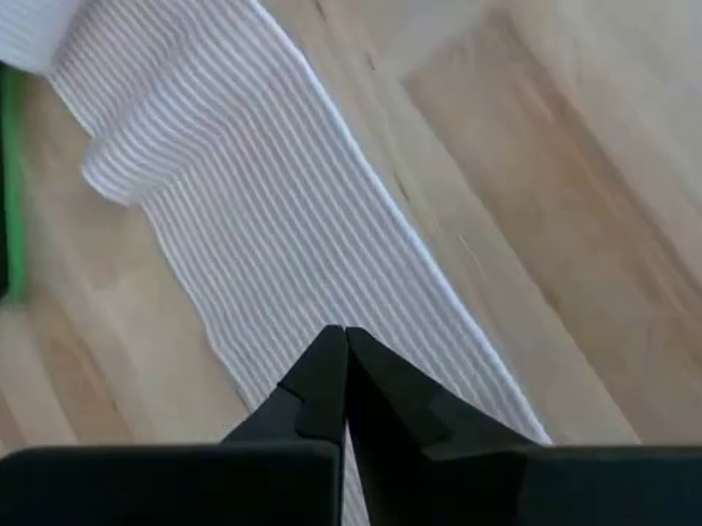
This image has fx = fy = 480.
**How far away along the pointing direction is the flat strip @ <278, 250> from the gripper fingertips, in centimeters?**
4.7 centimeters

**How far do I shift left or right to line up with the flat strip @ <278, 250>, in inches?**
Left 0.7 inches

